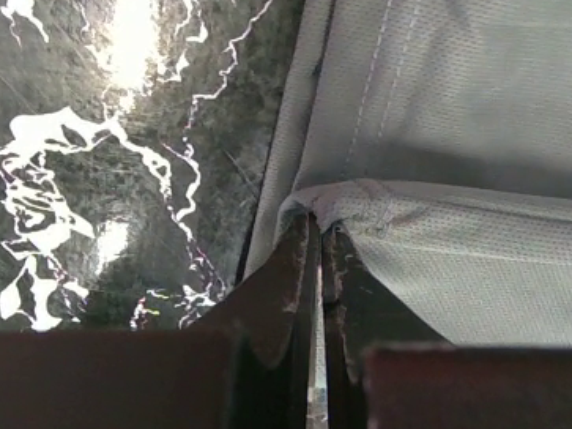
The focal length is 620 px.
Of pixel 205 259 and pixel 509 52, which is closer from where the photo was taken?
pixel 509 52

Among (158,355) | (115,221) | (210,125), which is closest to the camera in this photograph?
(158,355)

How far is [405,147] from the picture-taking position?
0.16 m

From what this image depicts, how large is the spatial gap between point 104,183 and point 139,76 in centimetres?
3.6

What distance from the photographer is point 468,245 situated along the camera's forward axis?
6.74 inches

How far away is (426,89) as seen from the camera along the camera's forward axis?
15.3cm

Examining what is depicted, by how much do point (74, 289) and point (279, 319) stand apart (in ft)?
0.42

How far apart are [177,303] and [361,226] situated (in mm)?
73

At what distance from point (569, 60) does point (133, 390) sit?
0.14 meters

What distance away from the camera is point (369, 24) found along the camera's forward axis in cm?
14.3

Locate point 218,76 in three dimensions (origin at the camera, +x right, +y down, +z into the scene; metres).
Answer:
(-0.017, -0.035, 0.154)

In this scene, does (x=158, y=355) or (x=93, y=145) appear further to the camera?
(x=93, y=145)

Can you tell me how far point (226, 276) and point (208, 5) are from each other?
0.09m

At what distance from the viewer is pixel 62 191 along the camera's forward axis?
17.7cm

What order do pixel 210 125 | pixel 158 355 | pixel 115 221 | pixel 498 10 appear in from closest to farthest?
pixel 158 355 → pixel 498 10 → pixel 210 125 → pixel 115 221

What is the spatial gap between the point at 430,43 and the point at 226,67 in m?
0.05

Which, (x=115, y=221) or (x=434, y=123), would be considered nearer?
(x=434, y=123)

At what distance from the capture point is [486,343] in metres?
0.08

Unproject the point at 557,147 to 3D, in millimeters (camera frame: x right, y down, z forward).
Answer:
(75, -18, 164)

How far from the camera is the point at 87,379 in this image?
35mm

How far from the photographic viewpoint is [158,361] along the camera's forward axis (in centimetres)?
4.2

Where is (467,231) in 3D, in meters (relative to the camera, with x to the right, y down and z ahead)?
(0.050, 0.005, 0.168)

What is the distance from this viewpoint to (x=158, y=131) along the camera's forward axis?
165 mm
